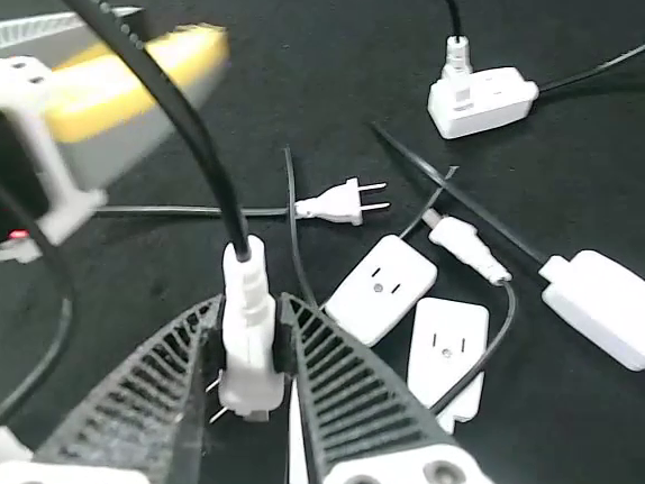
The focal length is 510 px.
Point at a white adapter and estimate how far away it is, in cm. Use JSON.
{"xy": [393, 275], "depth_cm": 23.4}
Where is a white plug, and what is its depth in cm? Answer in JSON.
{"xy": [596, 294], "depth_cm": 21.6}
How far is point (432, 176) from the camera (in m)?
0.270
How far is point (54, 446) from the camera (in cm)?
8.3
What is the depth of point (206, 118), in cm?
32.9
